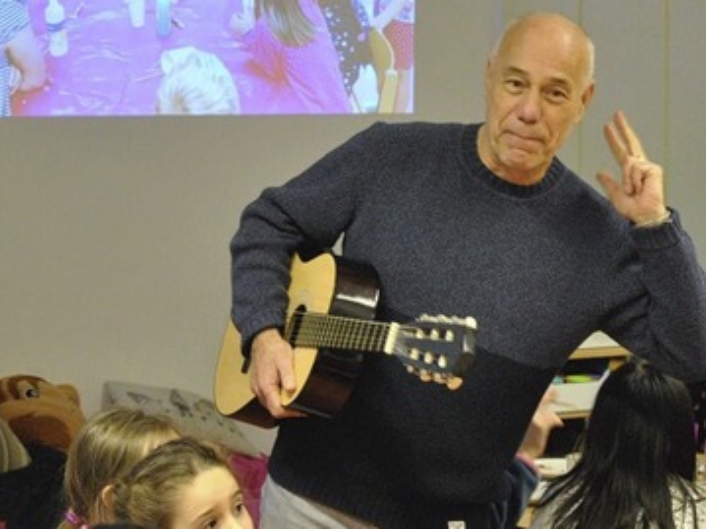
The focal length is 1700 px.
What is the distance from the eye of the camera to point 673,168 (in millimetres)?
6633

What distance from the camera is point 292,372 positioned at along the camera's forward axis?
2.69m

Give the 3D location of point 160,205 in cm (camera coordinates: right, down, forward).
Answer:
(-63, -19, 560)

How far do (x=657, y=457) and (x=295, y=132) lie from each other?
276 centimetres

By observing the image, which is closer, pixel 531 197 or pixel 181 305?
pixel 531 197

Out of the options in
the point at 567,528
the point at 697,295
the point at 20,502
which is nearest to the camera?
the point at 697,295

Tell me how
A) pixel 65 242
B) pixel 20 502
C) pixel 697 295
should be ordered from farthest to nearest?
pixel 65 242, pixel 20 502, pixel 697 295

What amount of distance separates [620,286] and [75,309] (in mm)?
3163

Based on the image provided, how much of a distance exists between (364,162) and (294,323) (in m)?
0.29

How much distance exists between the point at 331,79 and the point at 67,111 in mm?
890

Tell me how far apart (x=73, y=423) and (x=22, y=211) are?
0.78 m

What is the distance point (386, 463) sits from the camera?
277 cm

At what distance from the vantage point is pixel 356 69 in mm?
5727

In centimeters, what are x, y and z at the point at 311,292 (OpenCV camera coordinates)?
(-7, 5, 284)

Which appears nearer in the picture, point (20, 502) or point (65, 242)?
point (20, 502)

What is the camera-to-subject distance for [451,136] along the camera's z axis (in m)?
2.81

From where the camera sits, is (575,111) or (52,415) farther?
(52,415)

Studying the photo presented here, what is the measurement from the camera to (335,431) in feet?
9.23

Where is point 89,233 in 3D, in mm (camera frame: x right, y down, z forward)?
(-853, -102, 5510)

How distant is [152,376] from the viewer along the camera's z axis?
18.6 feet

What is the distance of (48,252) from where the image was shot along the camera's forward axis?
17.9ft

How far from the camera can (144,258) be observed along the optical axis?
5.61 m

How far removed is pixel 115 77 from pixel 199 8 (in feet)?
1.15
